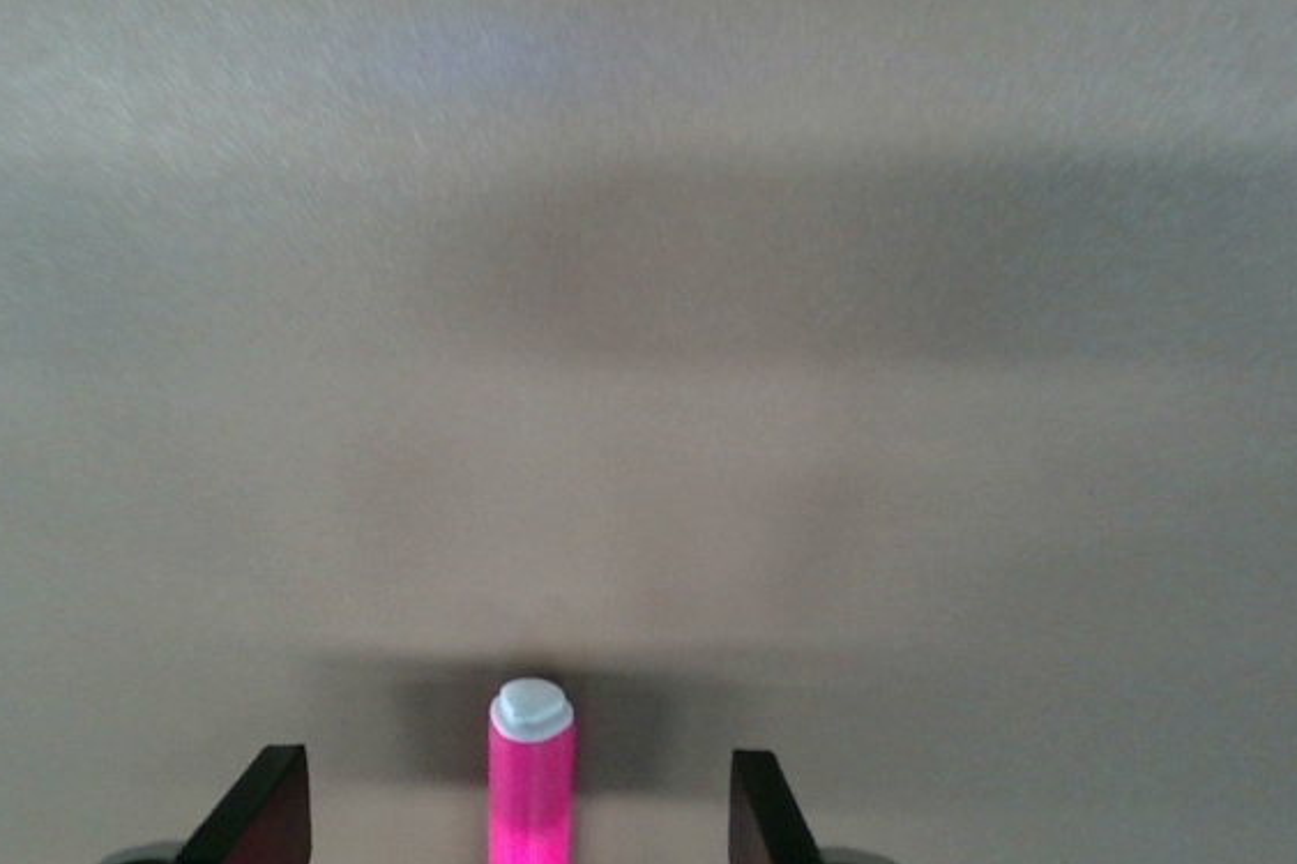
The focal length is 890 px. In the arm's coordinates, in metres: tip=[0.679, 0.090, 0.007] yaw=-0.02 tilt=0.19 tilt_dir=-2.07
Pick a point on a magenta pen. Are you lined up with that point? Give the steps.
Magenta pen: pixel (531, 717)
Going straight down, the gripper lands at: (527, 786)
Offset right in the picture ≈ 0.001 m
Offset up in the picture ≈ 0.015 m
Picture right, in the arm's axes = (cos(yaw), sin(yaw)) = (cos(-0.02), sin(-0.02)) = (1.000, -0.020)
Picture up, in the arm's axes = (-sin(yaw), cos(yaw)) = (0.020, 1.000)
Move = offset right * picture right + offset up * picture up = 0.001 * (1.000, -0.020) + 0.015 * (0.020, 1.000) = (0.001, 0.015) m
New position = tip + move = (0.679, 0.090) + (0.001, 0.015) = (0.680, 0.105) m
Length of the move = sqrt(0.001^2 + 0.015^2) = 0.015 m
Lined up (within 0.02 m)? 0.015 < 0.02, so yes
